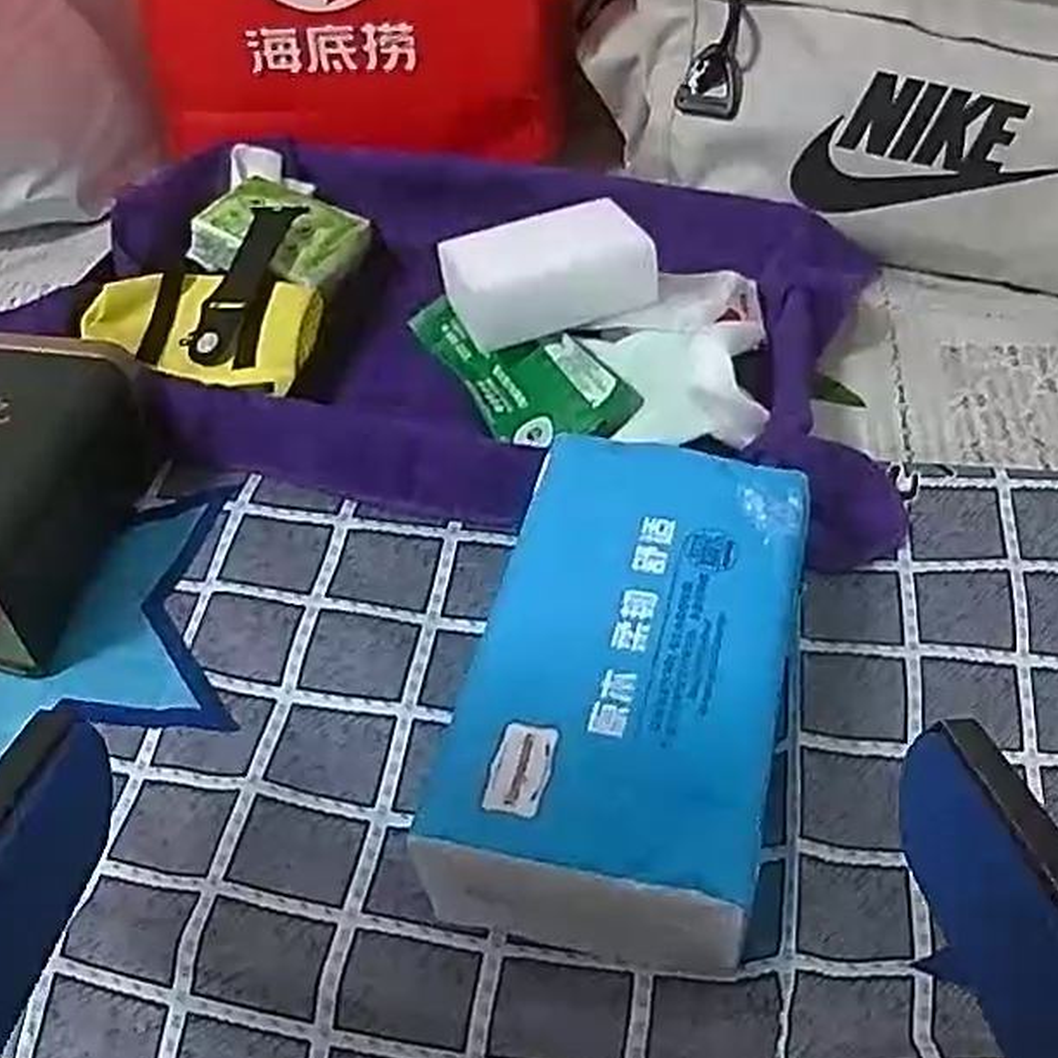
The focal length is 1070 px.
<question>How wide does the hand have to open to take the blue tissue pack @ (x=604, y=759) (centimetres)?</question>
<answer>My estimate is 8.6 centimetres.</answer>
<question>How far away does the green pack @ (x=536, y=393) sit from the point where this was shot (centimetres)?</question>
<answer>The depth is 42.9 centimetres.</answer>
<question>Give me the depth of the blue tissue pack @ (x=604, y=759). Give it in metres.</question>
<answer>Its depth is about 0.263 metres.</answer>
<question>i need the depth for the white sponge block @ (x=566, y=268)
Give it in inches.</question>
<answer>The camera is 16.7 inches from the white sponge block @ (x=566, y=268).</answer>
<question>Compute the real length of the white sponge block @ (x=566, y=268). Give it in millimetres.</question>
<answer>around 85 millimetres</answer>
